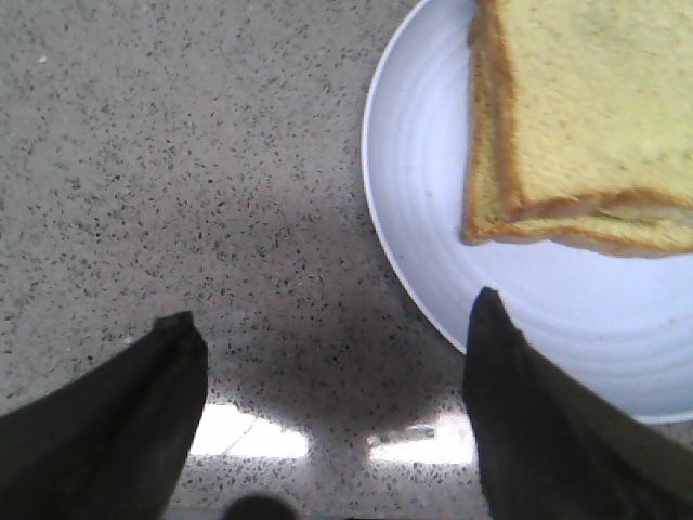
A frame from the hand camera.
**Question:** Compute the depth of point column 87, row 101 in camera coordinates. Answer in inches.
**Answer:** 10.8 inches from the camera.

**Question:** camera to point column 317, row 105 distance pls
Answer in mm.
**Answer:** The depth is 276 millimetres.

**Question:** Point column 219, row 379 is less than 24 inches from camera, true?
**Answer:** Yes

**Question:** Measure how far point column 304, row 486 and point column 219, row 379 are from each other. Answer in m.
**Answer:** Just about 0.061 metres.

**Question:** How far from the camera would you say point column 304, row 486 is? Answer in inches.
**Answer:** That's 9.2 inches.

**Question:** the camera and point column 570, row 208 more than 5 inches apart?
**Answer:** Yes

